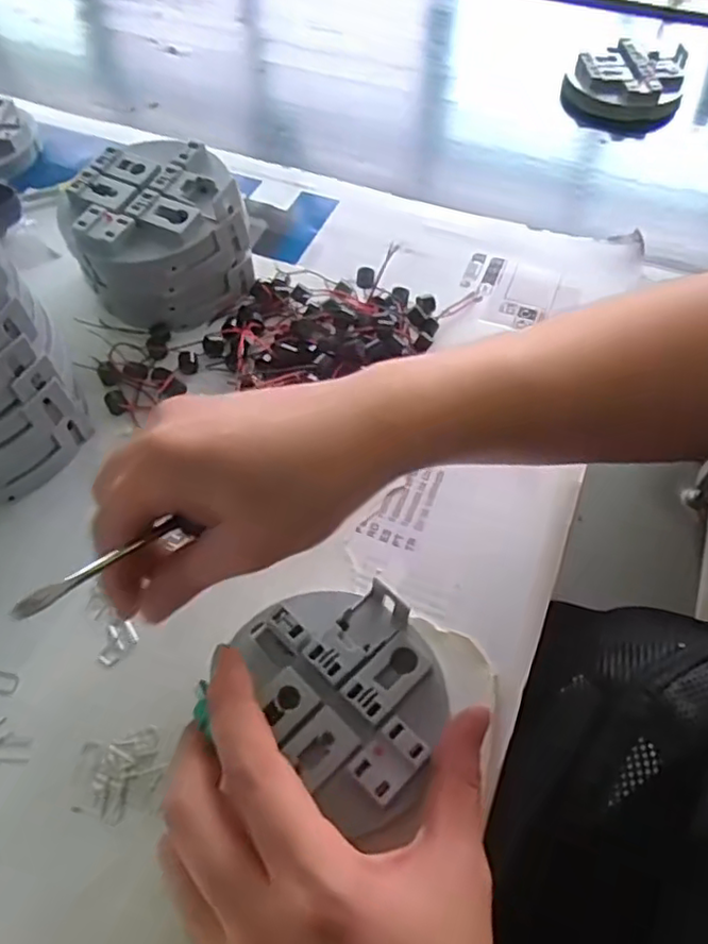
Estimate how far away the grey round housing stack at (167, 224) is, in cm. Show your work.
Endpoints: (59, 229), (250, 229)
True size ≈ 11.9 cm
Apparent size = 250 − 59 = 191 px
Focal length ≈ 690 px
Depth = focal length × true size ÷ apparent size = 690 × 11.9 ÷ 191 = 43.0 cm
